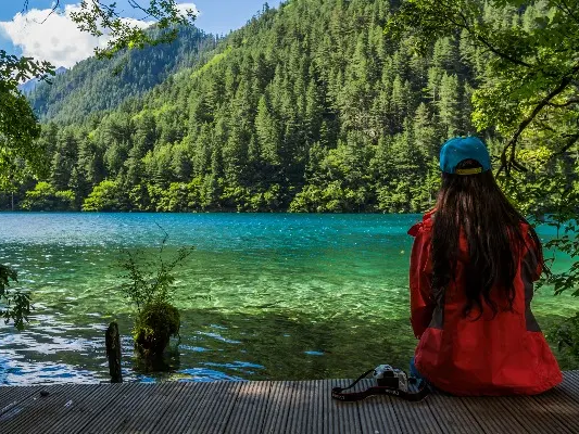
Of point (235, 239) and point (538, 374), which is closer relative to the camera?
point (538, 374)

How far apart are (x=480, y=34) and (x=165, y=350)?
27.3ft

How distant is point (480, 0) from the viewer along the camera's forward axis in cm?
961

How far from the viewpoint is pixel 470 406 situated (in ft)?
10.6

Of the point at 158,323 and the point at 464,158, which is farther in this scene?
the point at 158,323

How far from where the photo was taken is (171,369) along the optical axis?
11.0 metres

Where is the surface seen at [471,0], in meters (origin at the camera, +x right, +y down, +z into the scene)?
(2.71, -3.22, 8.83)

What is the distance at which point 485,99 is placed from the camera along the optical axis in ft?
30.6

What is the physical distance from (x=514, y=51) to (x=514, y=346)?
5.86 meters

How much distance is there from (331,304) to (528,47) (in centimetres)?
1166

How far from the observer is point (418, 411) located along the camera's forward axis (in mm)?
3170

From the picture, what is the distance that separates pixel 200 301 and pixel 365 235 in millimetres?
35489

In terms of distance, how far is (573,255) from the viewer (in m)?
6.97

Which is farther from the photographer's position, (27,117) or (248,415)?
(27,117)

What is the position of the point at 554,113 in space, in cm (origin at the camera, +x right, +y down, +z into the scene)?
(399, -156, 896)

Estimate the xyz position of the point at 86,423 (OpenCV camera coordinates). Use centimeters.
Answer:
(-107, 109, 308)

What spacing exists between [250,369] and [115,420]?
8070 millimetres

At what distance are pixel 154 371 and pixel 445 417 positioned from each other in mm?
8608

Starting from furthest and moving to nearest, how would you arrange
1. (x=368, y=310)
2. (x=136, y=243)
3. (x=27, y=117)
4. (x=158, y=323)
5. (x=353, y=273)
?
(x=136, y=243)
(x=353, y=273)
(x=368, y=310)
(x=158, y=323)
(x=27, y=117)

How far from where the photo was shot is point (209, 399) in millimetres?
3473

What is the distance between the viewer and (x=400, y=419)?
10.1 ft

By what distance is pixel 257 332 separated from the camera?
14.0 meters

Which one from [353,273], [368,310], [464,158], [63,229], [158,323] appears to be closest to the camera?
[464,158]
